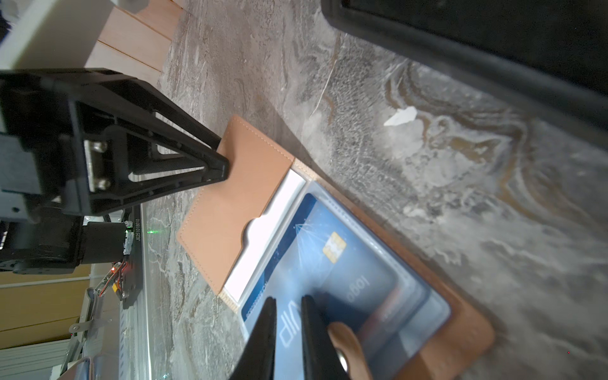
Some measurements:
For this image, is the blue card at column 328, row 230 less than 0.24 meters away from the camera?
a: No
b: Yes
Answer:
b: Yes
At what distance from the camera does the spot at column 270, row 229 appear?
a: 0.127 meters
b: 0.034 meters
c: 0.017 meters
d: 0.065 meters
Answer:
a: 0.127 meters
Not the pixel distance, the real one: how far is the spot at column 242, row 35 from the blue card at column 328, row 230?
a: 0.382 meters
b: 0.107 meters
c: 0.202 meters
Answer:
c: 0.202 meters
which one is more distant the spot at column 430, row 287 or the spot at column 258, row 208
a: the spot at column 430, row 287
b: the spot at column 258, row 208
Answer:
b: the spot at column 258, row 208
How far is the spot at column 253, row 256 from where the picture was taken?
a: 0.133 meters
b: 0.212 meters
c: 0.337 meters
d: 0.083 meters
Answer:
a: 0.133 meters
Which object has the greater depth, the spot at column 242, row 35 or the spot at column 318, row 277?
a: the spot at column 318, row 277
b: the spot at column 242, row 35
Answer:
b: the spot at column 242, row 35
How far away from the viewer does the spot at column 260, row 289 sit?
a: 0.122 meters
b: 0.263 meters
Answer:
a: 0.122 meters
